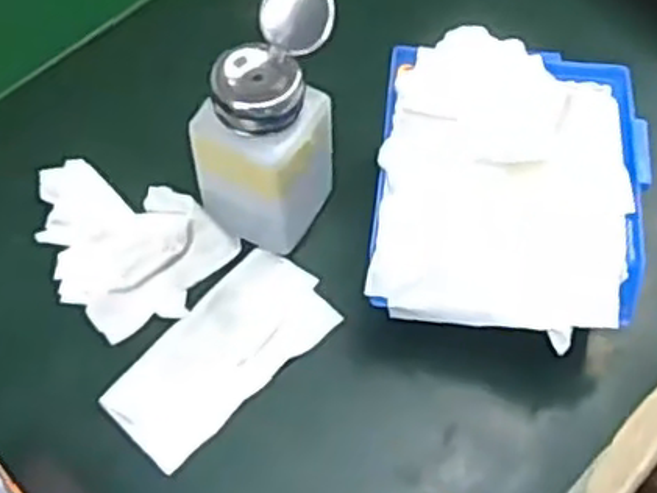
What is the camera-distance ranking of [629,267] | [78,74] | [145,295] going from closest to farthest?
[629,267] → [145,295] → [78,74]

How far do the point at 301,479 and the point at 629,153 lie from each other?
213mm

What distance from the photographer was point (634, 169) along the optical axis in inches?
16.54

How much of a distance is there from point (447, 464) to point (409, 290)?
0.080 meters

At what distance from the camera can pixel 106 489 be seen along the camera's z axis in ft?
1.317

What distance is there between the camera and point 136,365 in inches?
17.52

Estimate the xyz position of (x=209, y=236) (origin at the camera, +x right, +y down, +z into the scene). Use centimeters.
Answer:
(-5.8, -0.5, 46.5)

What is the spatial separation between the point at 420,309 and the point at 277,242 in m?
0.089

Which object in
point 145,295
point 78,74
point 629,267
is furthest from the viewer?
point 78,74

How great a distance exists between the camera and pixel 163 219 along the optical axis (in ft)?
1.561

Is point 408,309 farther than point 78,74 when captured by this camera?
No

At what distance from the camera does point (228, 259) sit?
47.1 cm

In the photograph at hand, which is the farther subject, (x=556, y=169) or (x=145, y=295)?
(x=145, y=295)

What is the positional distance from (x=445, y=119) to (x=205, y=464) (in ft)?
0.615

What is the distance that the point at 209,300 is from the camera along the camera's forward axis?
0.462 metres

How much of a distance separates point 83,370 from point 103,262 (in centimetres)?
5.4

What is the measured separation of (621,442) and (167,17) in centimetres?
35.5

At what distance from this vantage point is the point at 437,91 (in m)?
0.419

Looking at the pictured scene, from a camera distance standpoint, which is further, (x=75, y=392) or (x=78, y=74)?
(x=78, y=74)

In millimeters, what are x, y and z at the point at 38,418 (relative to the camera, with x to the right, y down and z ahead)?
(-127, 76, 422)

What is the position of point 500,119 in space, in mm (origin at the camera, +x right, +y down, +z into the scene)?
(78, -58, 418)

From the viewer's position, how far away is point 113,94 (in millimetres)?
534

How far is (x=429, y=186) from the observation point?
41.4 centimetres
